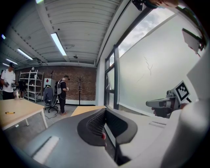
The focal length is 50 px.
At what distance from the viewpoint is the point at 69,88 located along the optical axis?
2.659 metres

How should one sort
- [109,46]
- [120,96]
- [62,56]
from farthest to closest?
[62,56]
[109,46]
[120,96]

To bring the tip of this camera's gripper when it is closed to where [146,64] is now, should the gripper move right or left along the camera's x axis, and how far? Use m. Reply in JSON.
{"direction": "right", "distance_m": 0.628}

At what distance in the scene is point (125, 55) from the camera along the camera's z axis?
42.67 inches

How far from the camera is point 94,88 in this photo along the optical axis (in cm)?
317.3

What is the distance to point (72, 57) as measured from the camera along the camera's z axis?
96.42 inches

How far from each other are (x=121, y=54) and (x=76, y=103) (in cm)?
337.4

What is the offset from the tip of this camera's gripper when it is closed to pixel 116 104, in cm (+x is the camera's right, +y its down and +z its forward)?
(27.7, 47.3, 110.0)

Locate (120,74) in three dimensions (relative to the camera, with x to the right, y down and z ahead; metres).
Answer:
(0.420, -0.235, 1.258)

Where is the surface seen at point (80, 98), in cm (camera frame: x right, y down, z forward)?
(-153.3, 91.7, 282.1)

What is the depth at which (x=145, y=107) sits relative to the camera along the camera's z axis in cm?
57.5

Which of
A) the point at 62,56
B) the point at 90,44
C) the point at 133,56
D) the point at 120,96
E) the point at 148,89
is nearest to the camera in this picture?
the point at 148,89

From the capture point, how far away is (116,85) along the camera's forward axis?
1.256 m

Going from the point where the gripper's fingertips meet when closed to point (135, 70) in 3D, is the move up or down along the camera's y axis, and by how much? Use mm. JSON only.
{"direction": "up", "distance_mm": 304}

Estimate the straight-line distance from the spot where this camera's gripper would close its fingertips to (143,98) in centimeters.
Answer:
79.6

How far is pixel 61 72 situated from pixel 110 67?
3.081 m

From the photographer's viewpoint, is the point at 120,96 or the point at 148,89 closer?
the point at 148,89

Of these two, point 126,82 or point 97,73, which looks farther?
point 97,73

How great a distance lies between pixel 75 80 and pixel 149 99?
3369 millimetres

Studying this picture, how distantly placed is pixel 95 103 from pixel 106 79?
71.66 inches

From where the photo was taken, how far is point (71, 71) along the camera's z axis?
2758 millimetres

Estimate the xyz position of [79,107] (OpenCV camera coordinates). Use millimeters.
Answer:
(-538, 501, 941)

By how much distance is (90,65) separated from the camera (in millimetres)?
2876

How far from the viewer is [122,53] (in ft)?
3.958

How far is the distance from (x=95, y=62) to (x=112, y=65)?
180.8cm

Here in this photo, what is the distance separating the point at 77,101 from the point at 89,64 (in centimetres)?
235.8

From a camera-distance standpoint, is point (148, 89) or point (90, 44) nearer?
point (148, 89)
